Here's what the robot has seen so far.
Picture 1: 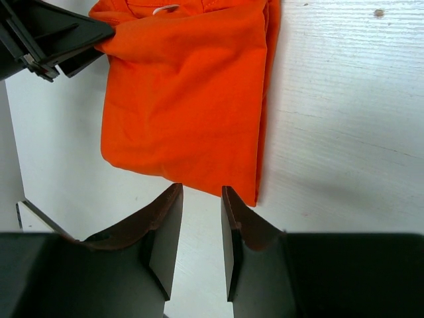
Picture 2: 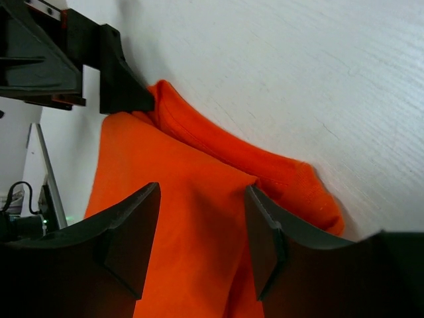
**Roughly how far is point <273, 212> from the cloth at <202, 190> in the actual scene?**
8.1 centimetres.

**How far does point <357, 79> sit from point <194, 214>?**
12.9 centimetres.

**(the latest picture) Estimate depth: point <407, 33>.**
12.2 centimetres.

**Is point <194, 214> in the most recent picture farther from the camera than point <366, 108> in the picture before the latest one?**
No.

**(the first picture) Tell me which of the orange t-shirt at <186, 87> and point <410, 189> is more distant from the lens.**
The orange t-shirt at <186, 87>.

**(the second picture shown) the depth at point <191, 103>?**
23.2 centimetres.

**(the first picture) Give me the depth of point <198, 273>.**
38.1 centimetres.

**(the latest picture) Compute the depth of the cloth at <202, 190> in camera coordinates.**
17.9 centimetres.

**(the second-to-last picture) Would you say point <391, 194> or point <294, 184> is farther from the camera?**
Point <294, 184>.

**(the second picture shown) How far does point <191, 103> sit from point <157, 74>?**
6.8 centimetres.

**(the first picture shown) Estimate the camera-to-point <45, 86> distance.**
49.9 centimetres.

